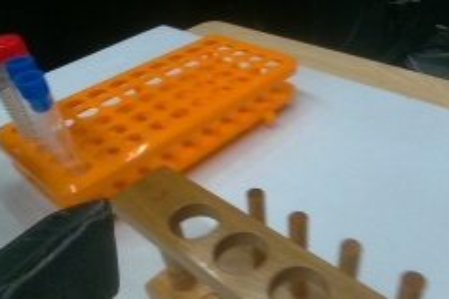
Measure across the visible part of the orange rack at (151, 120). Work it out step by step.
True size ≈ 24.5 cm
Edges: (25, 176), (294, 60)
Size in the image = sqrt((294 - 25)^2 + (176 - 60)^2) = 293 px
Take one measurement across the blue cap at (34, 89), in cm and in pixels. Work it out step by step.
True size ≈ 2.3 cm
Edges: (26, 73), (44, 110)
Size in the image = sqrt((44 - 26)^2 + (110 - 73)^2) = 41 px
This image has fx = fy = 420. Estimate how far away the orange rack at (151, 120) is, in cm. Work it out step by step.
Distance from the camera = focal length * true size / size in the image = 420 * 24.5 / 293 = 35.1 cm
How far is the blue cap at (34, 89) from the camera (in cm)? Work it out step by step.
Distance from the camera = focal length * true size / size in the image = 420 * 2.3 / 41 = 23.6 cm
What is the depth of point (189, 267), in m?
0.17
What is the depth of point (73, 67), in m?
0.53
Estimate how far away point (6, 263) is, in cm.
6.1
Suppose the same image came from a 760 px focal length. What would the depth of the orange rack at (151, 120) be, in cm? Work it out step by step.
Distance from the camera = focal length * true size / size in the image = 760 * 24.5 / 293 = 63.5 cm
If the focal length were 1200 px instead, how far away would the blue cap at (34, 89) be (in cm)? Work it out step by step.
Distance from the camera = focal length * true size / size in the image = 1200 * 2.3 / 41 = 67.3 cm
